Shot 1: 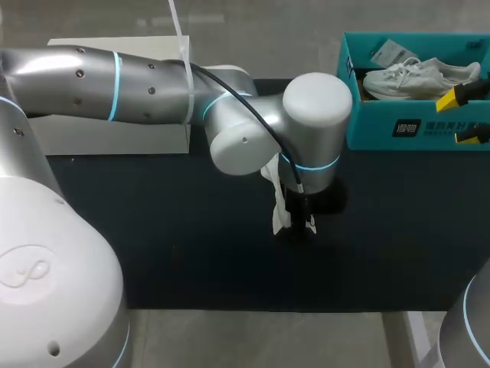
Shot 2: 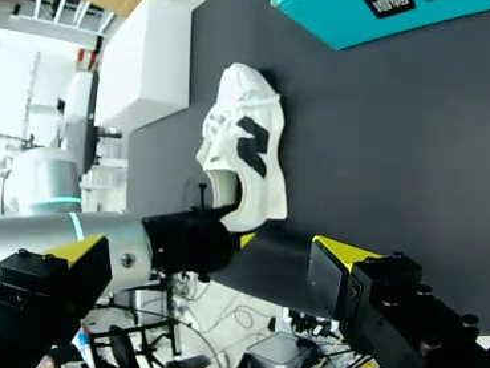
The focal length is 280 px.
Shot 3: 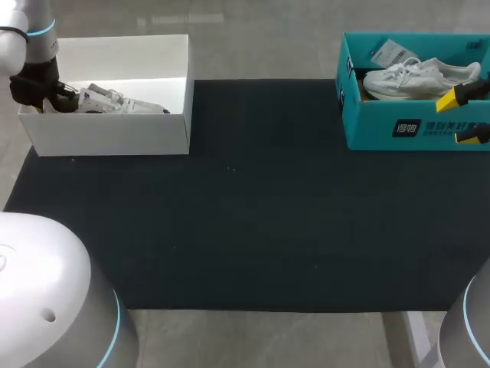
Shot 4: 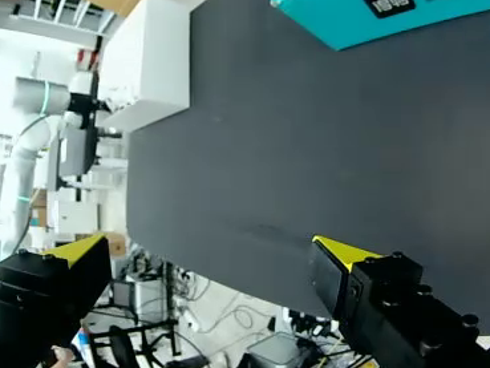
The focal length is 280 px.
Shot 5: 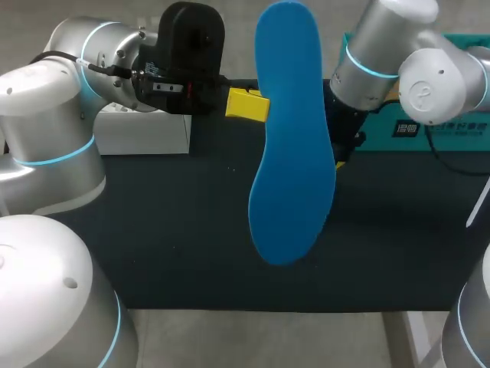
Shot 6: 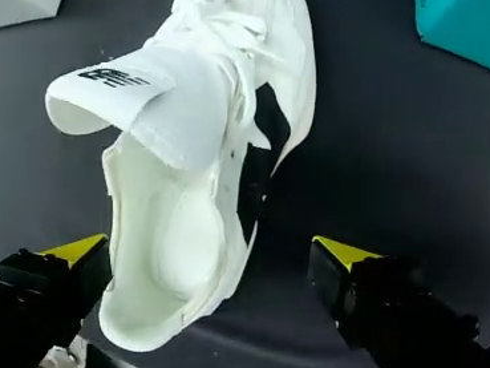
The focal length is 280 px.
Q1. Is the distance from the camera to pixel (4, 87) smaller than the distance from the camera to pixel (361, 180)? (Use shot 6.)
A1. No

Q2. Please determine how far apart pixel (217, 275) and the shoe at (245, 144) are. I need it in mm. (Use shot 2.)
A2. 310 millimeters or so.

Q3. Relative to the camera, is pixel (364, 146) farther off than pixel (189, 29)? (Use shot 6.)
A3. Yes

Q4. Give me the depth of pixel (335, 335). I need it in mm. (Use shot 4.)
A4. 1008 millimeters, roughly.

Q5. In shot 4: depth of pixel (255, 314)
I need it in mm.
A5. Looks like 1509 millimeters.

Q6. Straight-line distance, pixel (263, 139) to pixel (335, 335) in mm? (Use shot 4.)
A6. I get 948 millimeters.

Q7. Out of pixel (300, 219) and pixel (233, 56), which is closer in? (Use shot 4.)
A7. Pixel (300, 219) is in front.

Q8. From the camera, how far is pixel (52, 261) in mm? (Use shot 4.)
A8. About 71 millimeters.

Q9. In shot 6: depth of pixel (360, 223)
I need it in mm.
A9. That's 222 millimeters.

